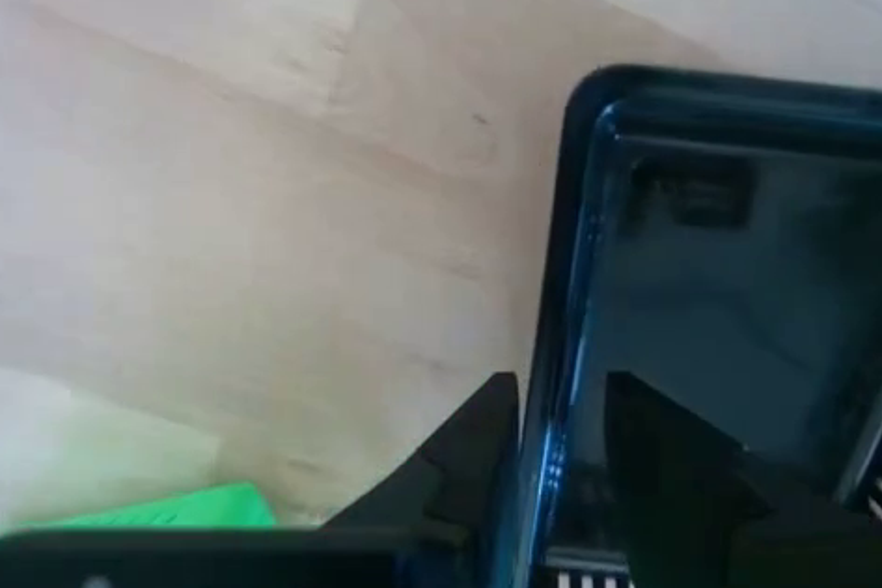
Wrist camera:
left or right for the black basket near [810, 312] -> right
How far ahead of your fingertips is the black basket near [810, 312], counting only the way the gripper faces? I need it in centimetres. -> 4.0
